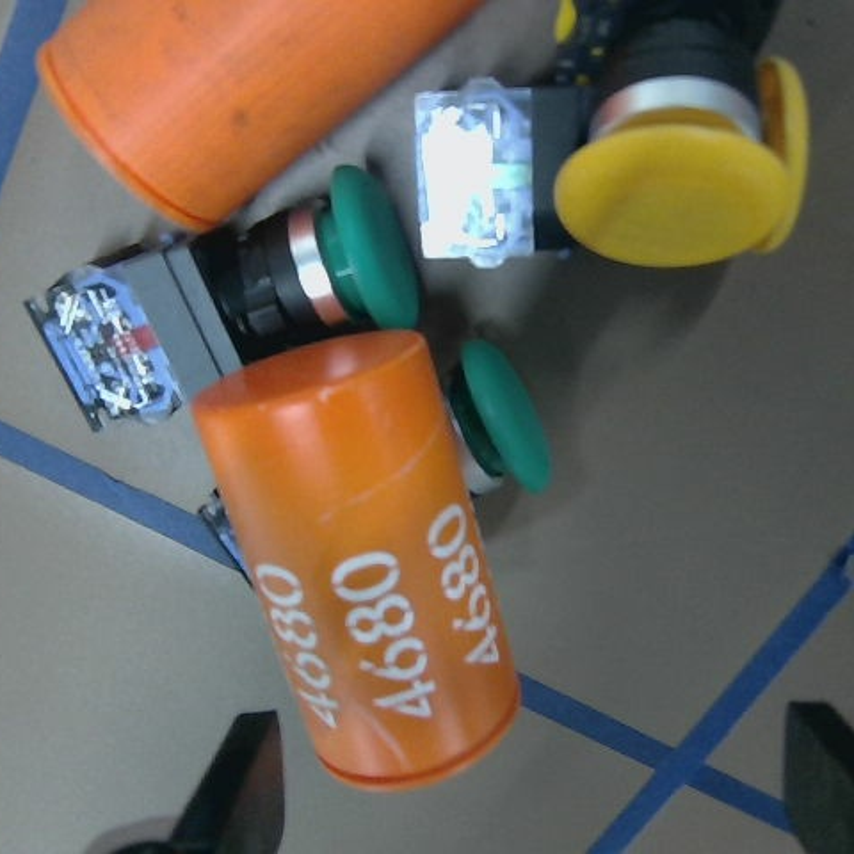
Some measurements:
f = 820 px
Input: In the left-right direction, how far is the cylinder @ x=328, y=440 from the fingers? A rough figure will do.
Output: left: 34 millimeters
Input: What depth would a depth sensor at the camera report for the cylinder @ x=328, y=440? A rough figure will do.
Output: about 134 millimeters
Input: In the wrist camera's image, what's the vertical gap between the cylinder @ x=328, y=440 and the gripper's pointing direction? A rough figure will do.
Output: up: 58 millimeters
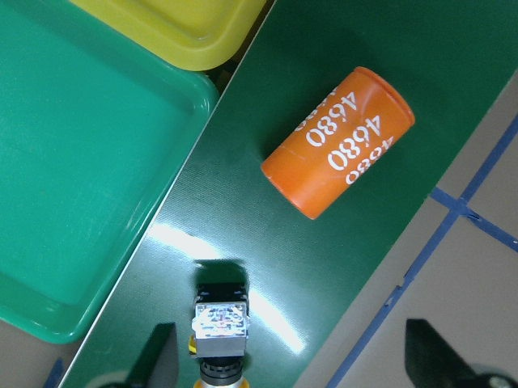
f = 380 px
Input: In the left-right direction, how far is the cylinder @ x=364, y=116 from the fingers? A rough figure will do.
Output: right: 43 millimeters
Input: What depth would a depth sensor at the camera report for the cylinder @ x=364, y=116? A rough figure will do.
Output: about 199 millimeters
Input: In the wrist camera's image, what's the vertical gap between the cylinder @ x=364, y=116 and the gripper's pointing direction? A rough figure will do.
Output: up: 94 millimeters
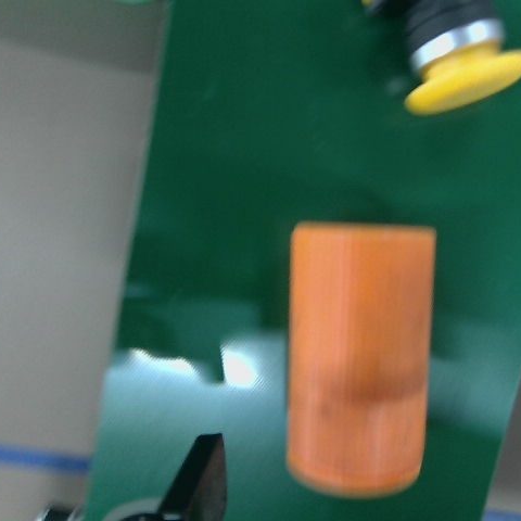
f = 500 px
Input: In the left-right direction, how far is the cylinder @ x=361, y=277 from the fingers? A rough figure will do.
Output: left: 4 millimeters
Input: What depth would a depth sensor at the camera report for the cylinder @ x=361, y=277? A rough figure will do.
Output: about 161 millimeters
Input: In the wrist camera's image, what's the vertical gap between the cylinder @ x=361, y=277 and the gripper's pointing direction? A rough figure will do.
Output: up: 52 millimeters
